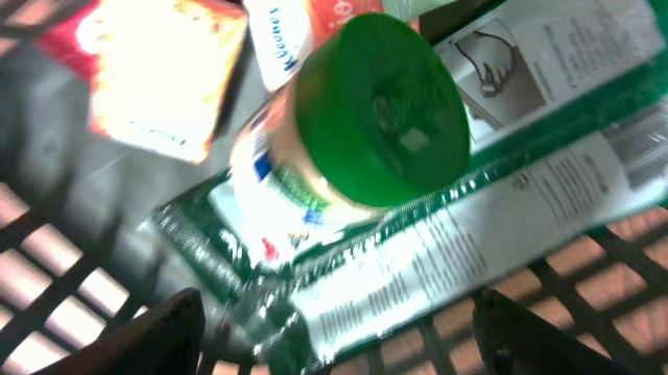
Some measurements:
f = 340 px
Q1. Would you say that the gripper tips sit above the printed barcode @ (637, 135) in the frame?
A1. No.

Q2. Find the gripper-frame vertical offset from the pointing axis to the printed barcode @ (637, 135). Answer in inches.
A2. 0.9 in up.

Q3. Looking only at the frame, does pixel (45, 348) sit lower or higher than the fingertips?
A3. Lower.

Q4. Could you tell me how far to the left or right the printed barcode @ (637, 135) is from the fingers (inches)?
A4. 5.8 in to the right.

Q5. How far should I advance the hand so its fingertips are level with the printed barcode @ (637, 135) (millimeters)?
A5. 89 mm.

